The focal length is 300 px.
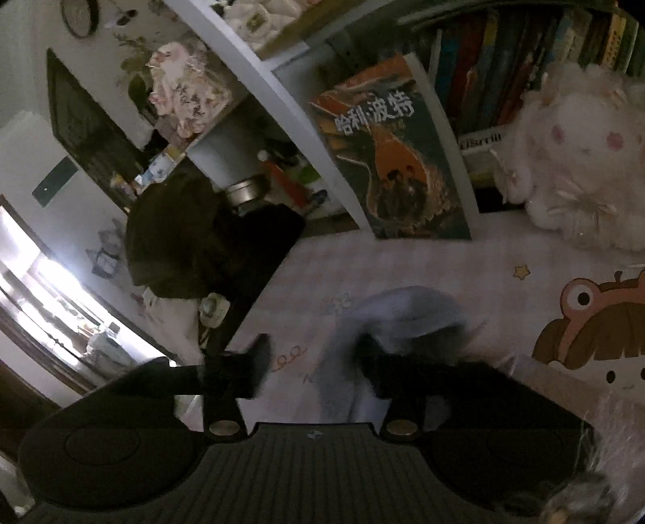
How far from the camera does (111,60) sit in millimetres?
920

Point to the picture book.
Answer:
(397, 153)

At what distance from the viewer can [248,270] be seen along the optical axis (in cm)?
58.2

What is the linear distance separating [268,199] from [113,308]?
2.246 m

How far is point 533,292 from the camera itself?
0.785 ft

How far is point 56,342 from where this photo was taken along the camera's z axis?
2.343 meters

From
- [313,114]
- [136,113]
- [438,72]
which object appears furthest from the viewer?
[136,113]

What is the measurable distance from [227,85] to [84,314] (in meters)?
3.246

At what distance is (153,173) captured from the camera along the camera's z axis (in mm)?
837

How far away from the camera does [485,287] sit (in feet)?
0.929

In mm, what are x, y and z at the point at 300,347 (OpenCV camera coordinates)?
(-15, 107, 405)

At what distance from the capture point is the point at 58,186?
70.40 inches

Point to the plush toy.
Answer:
(576, 161)

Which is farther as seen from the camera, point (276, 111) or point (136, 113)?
point (136, 113)

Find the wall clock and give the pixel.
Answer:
[81, 14]

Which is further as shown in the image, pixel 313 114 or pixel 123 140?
pixel 123 140

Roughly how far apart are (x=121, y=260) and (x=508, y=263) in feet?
8.500

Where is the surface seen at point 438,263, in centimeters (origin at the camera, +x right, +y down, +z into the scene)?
(15.7, -0.8, 35.1)

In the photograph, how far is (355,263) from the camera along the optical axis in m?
0.457

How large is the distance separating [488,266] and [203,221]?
52.3 cm
